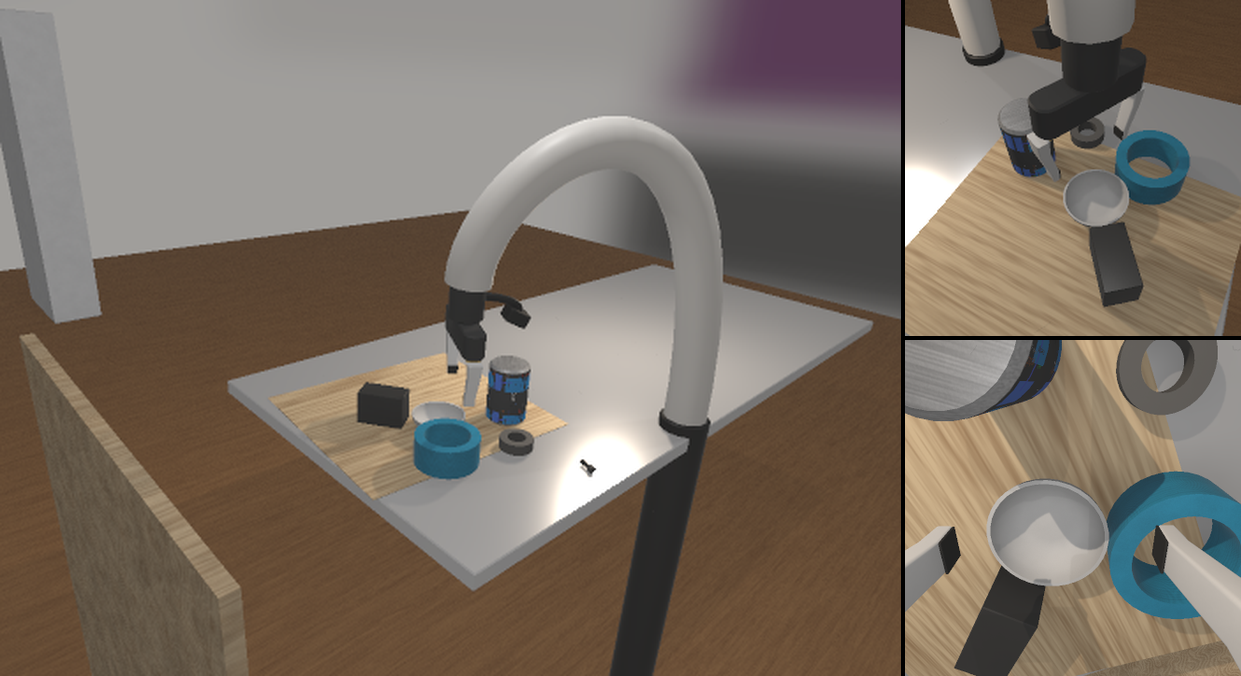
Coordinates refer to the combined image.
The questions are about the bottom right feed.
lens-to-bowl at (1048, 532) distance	236 mm
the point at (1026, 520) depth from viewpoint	232 mm
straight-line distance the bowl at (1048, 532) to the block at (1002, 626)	84 mm
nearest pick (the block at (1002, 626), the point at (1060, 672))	the block at (1002, 626)
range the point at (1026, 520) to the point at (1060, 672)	209 mm
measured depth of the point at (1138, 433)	201 mm
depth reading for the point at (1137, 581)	206 mm
